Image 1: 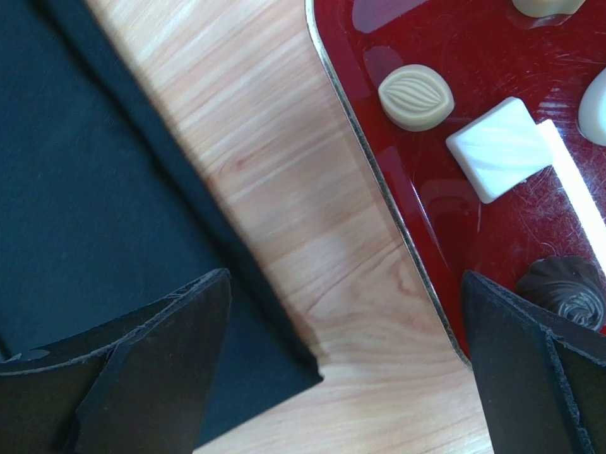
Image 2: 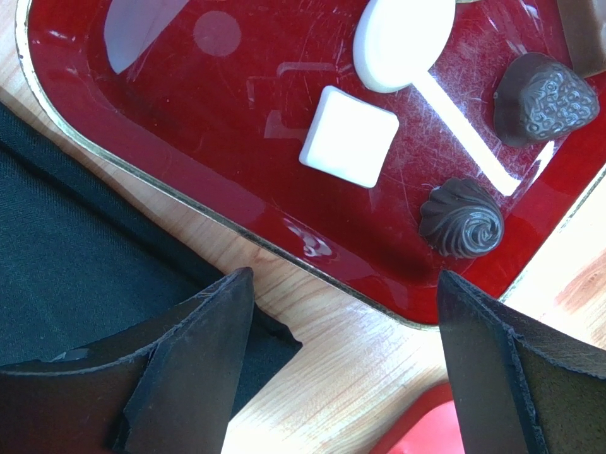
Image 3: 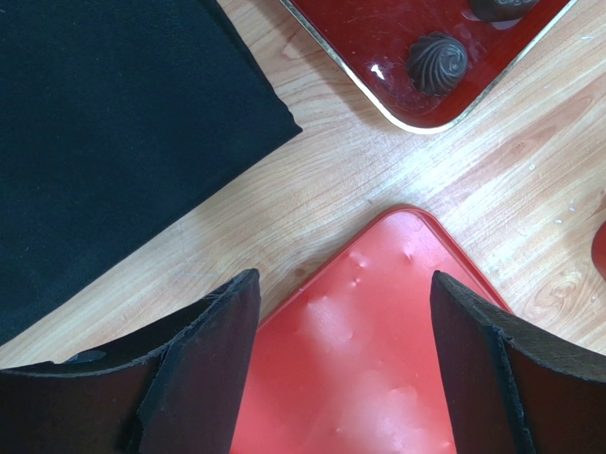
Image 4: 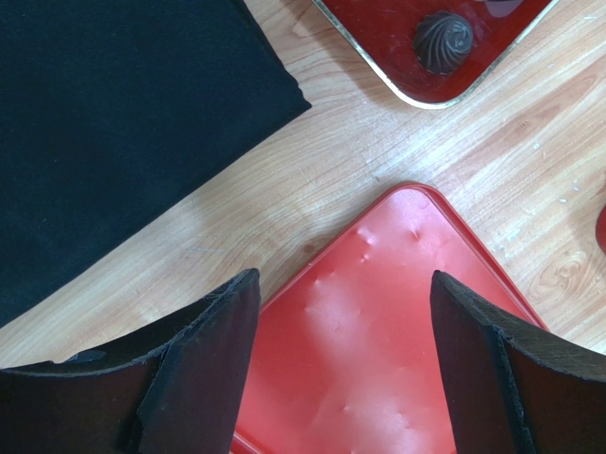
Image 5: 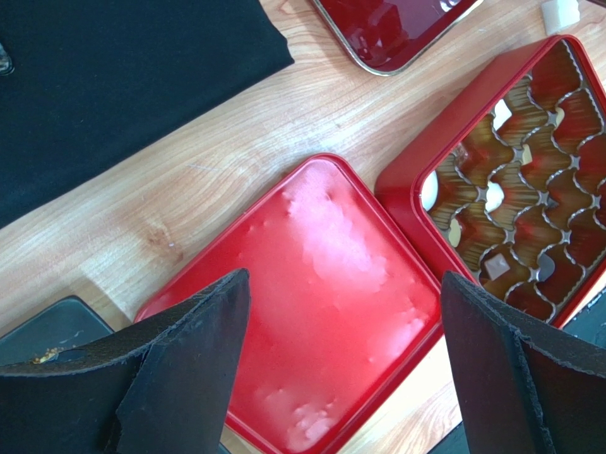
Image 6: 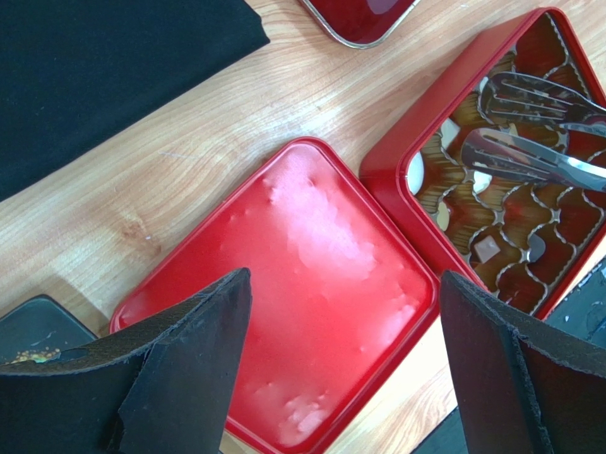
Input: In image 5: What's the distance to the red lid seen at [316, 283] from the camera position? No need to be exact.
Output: 306 millimeters
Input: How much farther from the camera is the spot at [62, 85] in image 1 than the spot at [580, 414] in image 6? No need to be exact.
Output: 122 millimeters
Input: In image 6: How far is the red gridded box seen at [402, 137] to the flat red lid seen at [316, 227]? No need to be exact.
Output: 87 millimeters
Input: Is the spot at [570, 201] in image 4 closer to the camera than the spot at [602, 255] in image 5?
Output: yes
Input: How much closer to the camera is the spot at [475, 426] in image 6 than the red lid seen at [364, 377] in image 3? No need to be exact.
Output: 139 millimeters
